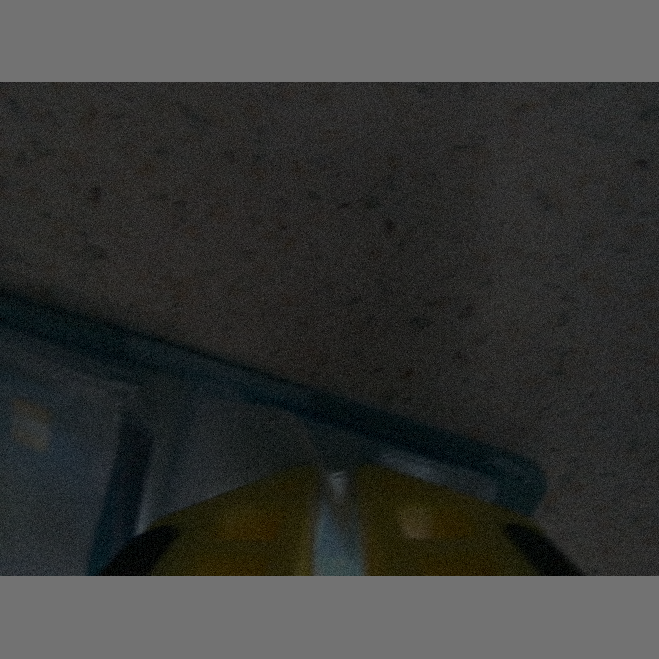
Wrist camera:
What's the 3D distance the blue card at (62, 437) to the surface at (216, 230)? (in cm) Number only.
5.3

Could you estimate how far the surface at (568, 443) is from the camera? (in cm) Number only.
9.1

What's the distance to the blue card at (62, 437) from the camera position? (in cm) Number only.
8.3

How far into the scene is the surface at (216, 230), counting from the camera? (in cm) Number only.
8.2

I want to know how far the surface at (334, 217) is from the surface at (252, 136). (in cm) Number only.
2.1

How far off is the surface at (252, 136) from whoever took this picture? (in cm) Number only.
7.6

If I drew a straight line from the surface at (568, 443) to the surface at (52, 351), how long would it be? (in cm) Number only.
11.3

